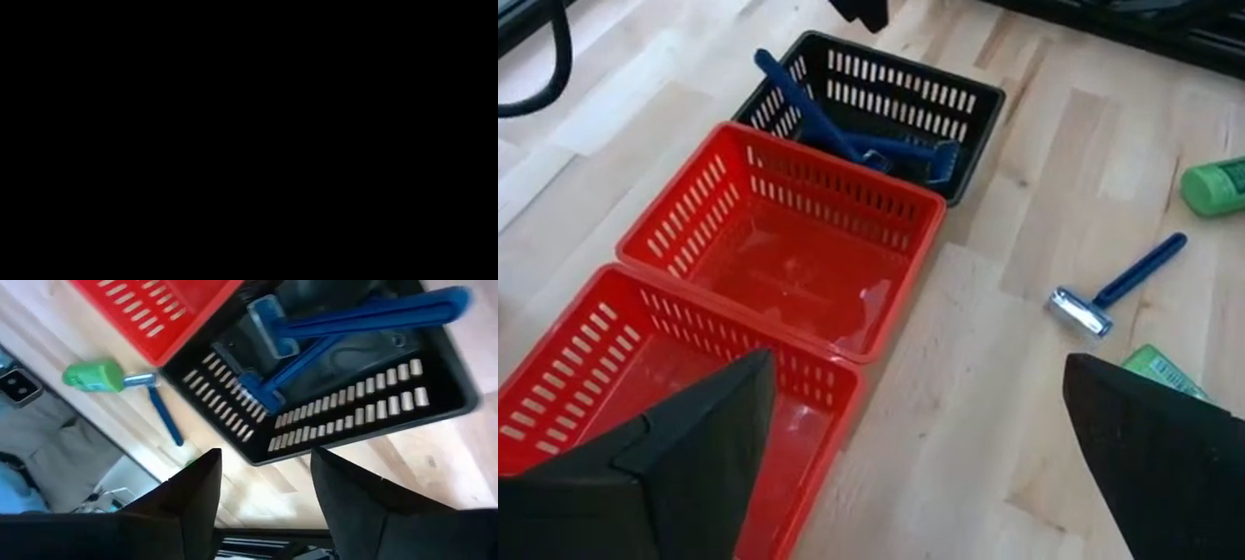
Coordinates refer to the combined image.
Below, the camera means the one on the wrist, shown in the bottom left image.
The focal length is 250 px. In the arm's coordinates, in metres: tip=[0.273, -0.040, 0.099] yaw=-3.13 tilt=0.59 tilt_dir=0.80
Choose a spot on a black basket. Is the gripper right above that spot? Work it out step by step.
Black basket: pixel (351, 397)
Spot straight below the gripper: (326, 352)
Gap right in the image ~ 0.025 m
Gap up in the image ~ -0.018 m
Image right, in the arm's axes = (cos(yaw), sin(yaw)) = (cos(-3.13), sin(-3.13)) = (-1.000, -0.012)
Image up, in the arm's axes = (-sin(yaw), cos(yaw)) = (0.012, -1.000)
Move = gap right * image right + gap up * image up = 0.025 * (-1.000, -0.012) + (-0.018) * (0.012, -1.000) = (-0.025, 0.018) m
New position = tip + move = (0.273, -0.040) + (-0.025, 0.018) = (0.248, -0.022) m
Distance to move = sqrt((-0.025)**2 + 0.018**2) = 0.031 m
Lined up (within 0.02 m)? 0.031 >= 0.02, so no
